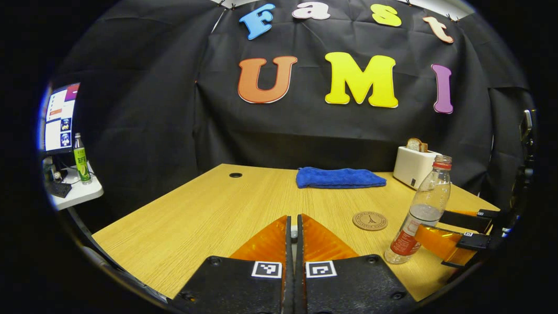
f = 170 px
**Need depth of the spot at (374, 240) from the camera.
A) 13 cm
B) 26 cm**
B

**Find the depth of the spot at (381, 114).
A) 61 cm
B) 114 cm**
A

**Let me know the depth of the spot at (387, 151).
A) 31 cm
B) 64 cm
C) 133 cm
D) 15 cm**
B

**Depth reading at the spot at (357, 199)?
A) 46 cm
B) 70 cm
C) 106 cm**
A

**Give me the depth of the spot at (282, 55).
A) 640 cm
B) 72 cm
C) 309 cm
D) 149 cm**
B

